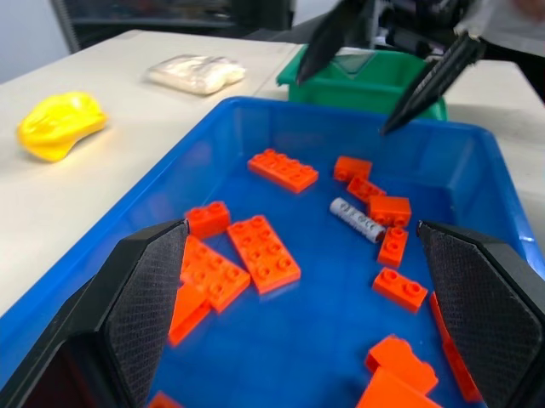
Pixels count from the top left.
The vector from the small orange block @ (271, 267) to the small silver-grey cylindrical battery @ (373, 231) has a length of 8.1 cm.
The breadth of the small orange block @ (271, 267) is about 3.0 cm.
